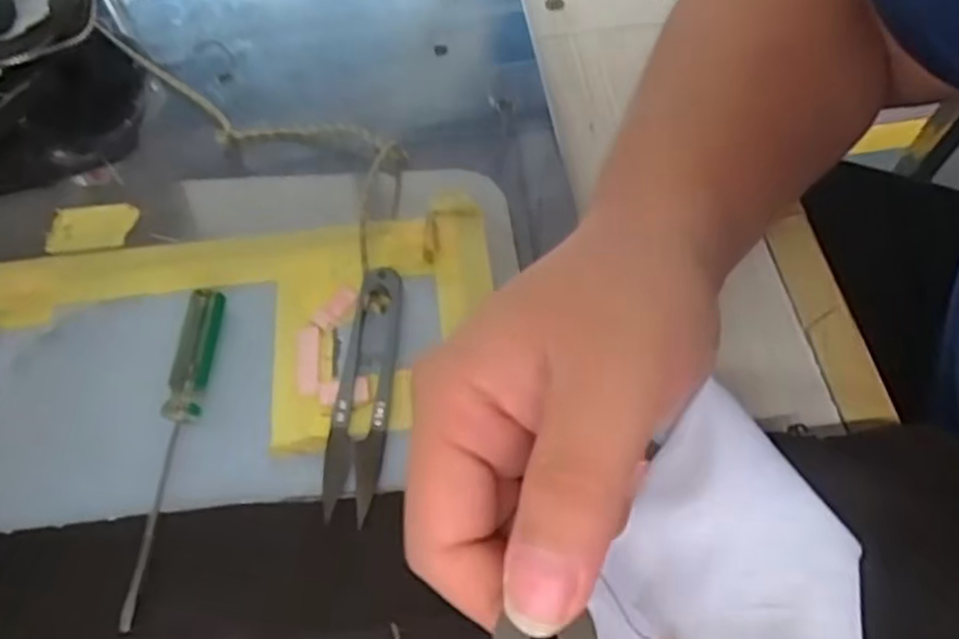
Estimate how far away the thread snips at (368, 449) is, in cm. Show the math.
Edges: (374, 268), (330, 520)
Actual size across the view: about 10.3 cm
Apparent size = sqrt((374 - 330)^2 + (520 - 268)^2) = 256 px
Focal length: about 720 px
Depth = focal length * actual size / apparent size = 720 * 10.3 / 256 = 29.0 cm
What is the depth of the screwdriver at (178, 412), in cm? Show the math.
Edges: (211, 290), (125, 635)
Actual size across the view: about 13.9 cm
Apparent size = sqrt((211 - 125)^2 + (635 - 290)^2) = 356 px
Depth = focal length * actual size / apparent size = 720 * 13.9 / 356 = 28.1 cm
